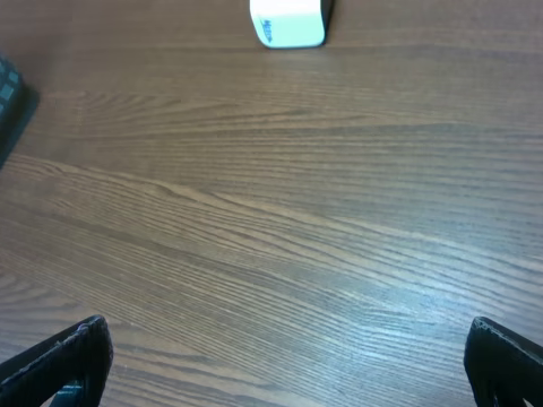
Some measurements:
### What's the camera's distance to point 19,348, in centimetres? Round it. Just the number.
43

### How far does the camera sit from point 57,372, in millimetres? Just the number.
75

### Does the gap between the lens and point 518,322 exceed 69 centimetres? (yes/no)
no

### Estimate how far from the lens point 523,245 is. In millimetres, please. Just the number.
297

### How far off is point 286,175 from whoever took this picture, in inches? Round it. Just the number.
16

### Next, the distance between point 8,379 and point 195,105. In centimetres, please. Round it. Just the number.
46

